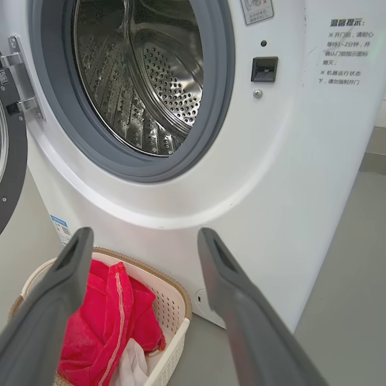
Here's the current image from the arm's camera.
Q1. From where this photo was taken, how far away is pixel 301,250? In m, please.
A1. 0.343 meters

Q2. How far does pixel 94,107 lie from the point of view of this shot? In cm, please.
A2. 49.8 centimeters

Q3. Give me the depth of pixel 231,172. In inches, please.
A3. 13.7 inches

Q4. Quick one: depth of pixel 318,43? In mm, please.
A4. 229 millimeters

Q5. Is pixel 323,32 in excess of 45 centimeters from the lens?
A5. no

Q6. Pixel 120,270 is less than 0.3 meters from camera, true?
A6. no

